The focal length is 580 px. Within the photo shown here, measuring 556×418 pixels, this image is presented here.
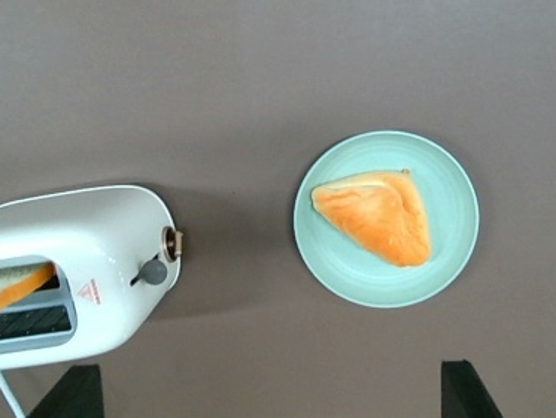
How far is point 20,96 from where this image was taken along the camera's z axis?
65.4cm

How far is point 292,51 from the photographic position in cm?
60.4

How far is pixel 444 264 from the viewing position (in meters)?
0.64

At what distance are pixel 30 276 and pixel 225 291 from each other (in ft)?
0.76

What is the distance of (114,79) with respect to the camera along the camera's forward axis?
63.6 cm

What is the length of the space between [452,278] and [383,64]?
0.24 meters

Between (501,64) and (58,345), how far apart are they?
0.52m

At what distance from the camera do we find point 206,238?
0.68 m

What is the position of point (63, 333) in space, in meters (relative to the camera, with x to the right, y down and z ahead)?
(-0.196, 0.113, 0.549)

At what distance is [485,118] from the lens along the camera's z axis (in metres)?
0.60

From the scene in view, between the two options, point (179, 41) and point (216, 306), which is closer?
point (179, 41)

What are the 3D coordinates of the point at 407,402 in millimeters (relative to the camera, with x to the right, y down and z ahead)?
(157, 232, 705)

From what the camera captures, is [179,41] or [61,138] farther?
[61,138]

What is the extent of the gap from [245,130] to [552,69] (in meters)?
0.34

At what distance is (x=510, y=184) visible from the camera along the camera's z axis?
0.62 m

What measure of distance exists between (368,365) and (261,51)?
15.21 inches

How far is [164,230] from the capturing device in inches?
24.85

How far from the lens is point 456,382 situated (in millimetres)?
127

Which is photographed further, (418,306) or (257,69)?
(418,306)

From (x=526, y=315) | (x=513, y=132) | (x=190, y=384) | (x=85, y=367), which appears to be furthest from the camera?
(x=190, y=384)

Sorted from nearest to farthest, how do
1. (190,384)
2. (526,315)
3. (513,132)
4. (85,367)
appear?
1. (85,367)
2. (513,132)
3. (526,315)
4. (190,384)

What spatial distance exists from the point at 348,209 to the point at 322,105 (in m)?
0.12

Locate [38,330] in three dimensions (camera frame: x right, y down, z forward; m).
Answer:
(-0.227, 0.114, 0.571)
